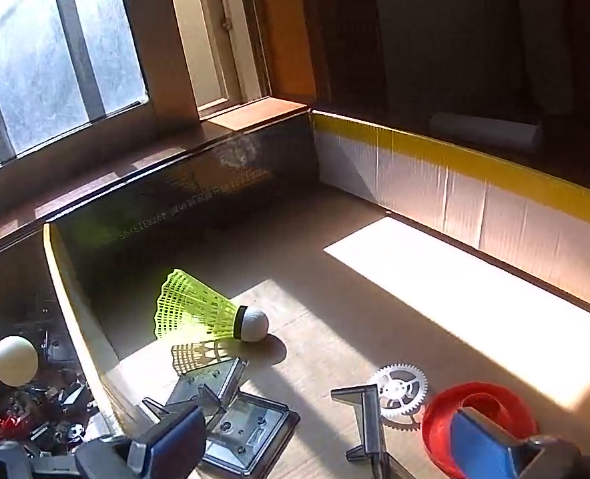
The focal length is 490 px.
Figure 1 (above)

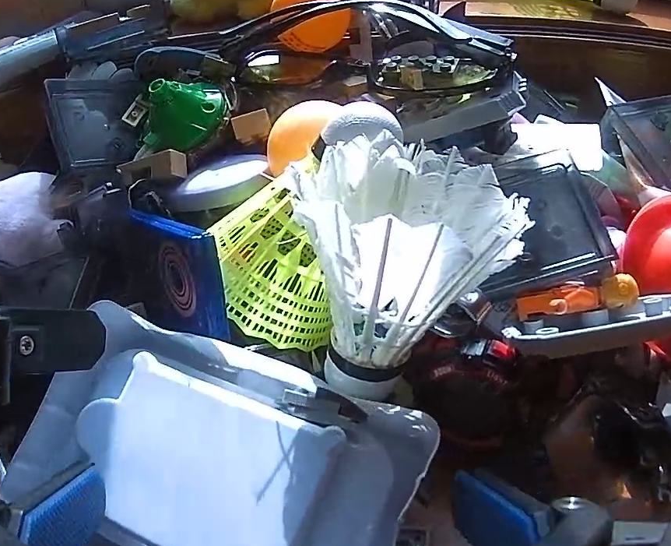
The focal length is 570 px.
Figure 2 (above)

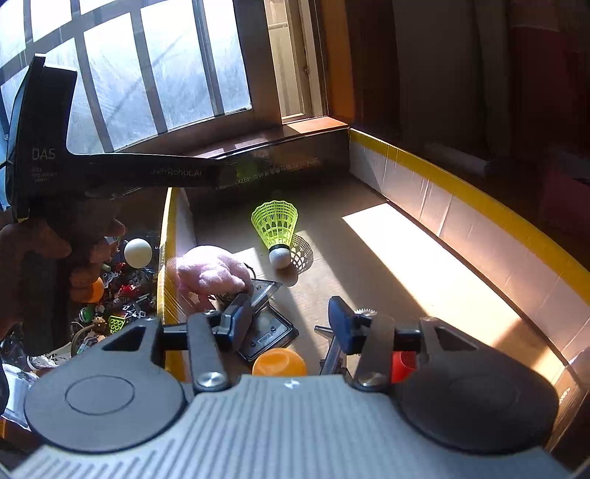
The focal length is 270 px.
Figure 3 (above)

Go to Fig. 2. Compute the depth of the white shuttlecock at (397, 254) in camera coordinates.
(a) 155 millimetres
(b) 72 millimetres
a
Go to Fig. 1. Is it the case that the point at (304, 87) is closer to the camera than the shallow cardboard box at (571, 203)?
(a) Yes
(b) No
b
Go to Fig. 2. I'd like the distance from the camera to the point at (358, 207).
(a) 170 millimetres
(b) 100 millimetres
a
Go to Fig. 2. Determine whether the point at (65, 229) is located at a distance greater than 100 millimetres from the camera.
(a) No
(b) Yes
b
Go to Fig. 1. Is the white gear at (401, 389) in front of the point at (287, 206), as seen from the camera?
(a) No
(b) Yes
b
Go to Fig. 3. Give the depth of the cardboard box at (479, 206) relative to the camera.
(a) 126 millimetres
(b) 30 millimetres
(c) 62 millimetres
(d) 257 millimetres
d
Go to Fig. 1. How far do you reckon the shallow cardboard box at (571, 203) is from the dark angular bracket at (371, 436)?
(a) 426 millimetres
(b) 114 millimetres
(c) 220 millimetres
c
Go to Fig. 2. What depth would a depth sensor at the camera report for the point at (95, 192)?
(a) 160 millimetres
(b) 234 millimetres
b
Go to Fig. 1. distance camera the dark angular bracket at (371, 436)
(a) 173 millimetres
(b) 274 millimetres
b
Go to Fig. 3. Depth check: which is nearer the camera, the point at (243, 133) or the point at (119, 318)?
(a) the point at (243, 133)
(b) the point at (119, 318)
b
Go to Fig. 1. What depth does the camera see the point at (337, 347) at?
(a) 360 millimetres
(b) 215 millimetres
a
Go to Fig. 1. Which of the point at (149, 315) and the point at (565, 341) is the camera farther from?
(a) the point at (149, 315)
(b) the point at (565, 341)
a
